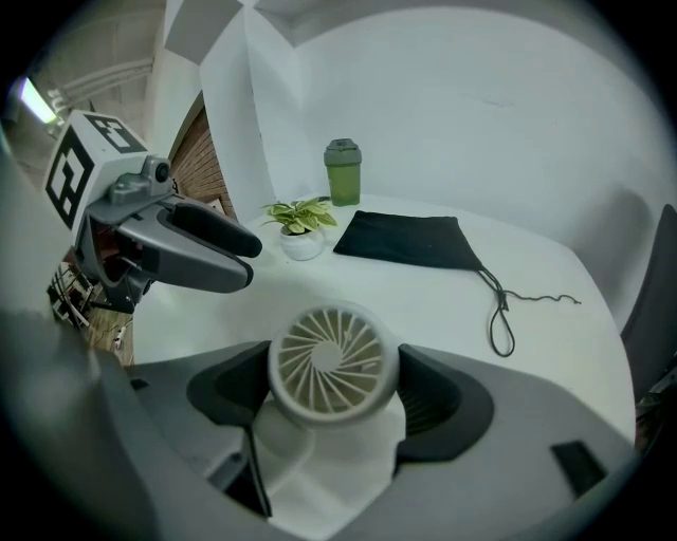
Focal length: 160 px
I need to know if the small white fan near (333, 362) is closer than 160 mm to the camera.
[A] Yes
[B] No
[A]

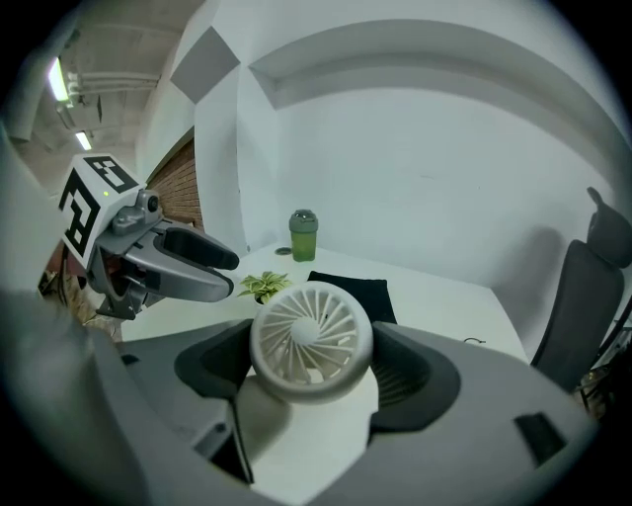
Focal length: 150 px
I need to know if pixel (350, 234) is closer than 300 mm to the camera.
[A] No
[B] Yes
[A]

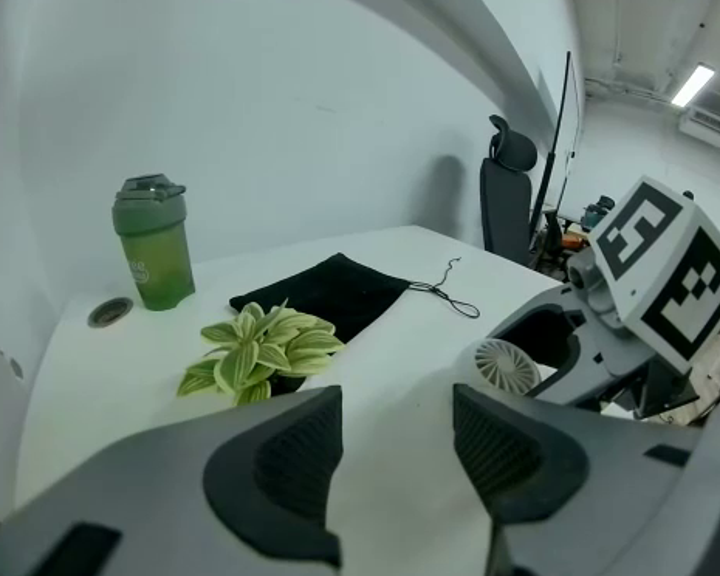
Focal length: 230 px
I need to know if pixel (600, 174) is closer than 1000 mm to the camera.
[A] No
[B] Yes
[A]

